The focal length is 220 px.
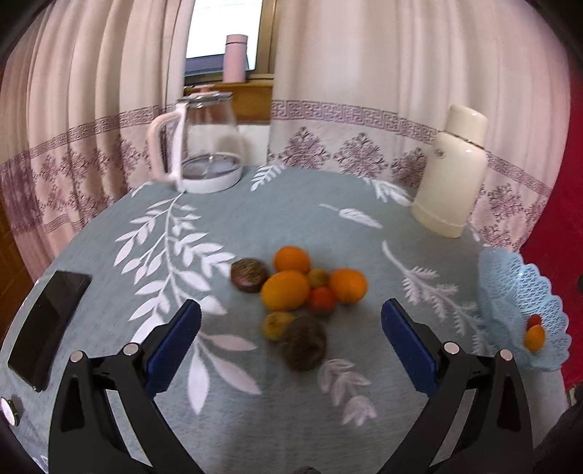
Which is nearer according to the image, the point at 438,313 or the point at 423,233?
the point at 438,313

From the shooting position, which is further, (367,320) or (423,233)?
(423,233)

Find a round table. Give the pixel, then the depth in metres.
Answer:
(254, 218), 0.334 metres

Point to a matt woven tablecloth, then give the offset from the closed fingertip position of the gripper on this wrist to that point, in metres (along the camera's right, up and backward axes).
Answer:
[291, 218], offset (0.004, 0.066, -0.211)

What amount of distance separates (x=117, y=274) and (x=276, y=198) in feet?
0.934

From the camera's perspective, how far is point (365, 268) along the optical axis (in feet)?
0.866

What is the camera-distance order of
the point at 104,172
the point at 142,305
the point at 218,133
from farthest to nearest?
the point at 104,172 > the point at 218,133 > the point at 142,305

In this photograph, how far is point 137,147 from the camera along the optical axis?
1.677 feet

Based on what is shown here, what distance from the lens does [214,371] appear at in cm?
14.9

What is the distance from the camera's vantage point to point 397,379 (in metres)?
0.149

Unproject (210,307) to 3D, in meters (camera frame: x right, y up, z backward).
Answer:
(-0.077, -0.066, -0.201)

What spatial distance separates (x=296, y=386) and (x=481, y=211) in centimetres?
85.4

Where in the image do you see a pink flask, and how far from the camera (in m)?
(235, 58), 0.457 m

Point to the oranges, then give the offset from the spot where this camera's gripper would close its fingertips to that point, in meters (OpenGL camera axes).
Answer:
(287,287), offset (-0.001, -0.008, -0.066)

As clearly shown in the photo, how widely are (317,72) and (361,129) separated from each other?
185mm

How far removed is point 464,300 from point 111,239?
0.500m

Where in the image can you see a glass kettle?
(204, 145)

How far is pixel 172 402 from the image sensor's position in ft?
0.390

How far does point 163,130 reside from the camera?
1.721 feet

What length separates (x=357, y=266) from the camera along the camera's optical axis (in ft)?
0.872

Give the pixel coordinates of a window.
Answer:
[224,28]

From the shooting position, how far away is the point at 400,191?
48.3 centimetres

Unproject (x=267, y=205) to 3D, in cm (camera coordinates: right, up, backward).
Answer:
(-3.7, 5.7, -37.3)
